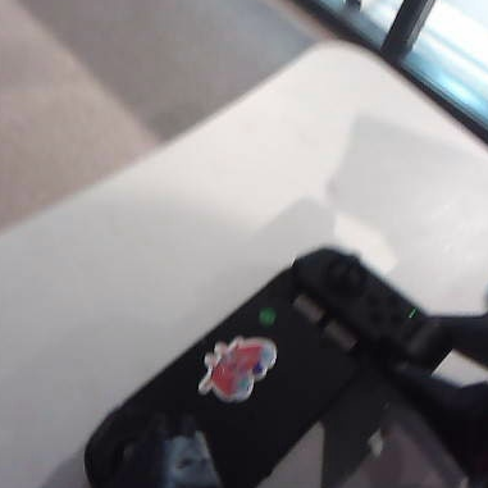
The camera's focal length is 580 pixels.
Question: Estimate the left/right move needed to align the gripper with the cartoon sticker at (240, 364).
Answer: right by 1.5 cm

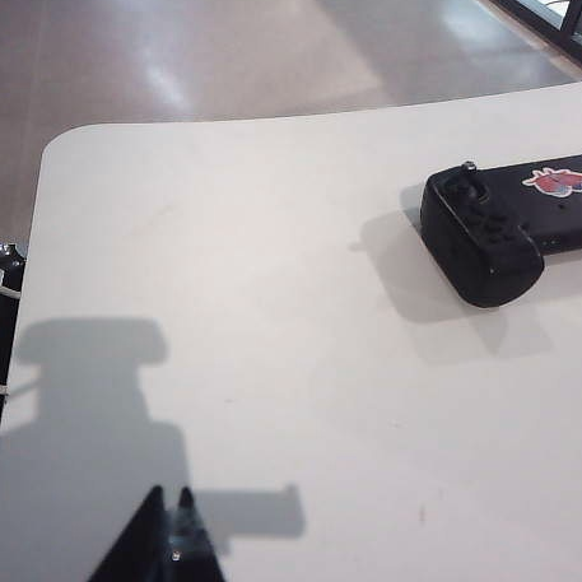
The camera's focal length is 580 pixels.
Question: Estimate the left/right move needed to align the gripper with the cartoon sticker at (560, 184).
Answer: right by 24.6 cm

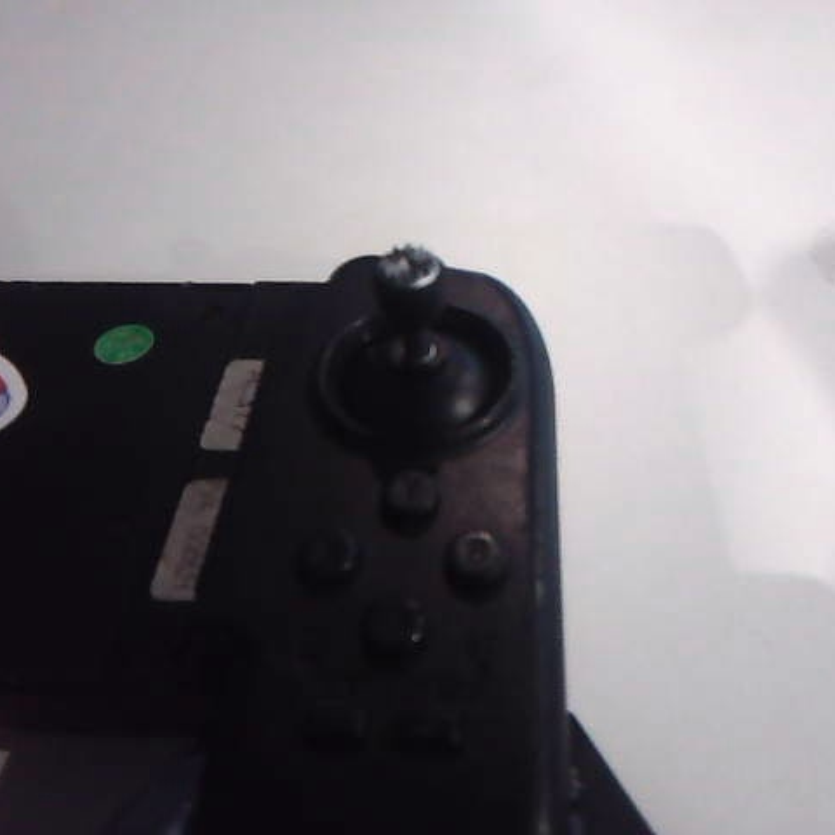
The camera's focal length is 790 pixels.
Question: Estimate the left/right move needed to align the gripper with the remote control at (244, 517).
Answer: left by 2.1 cm

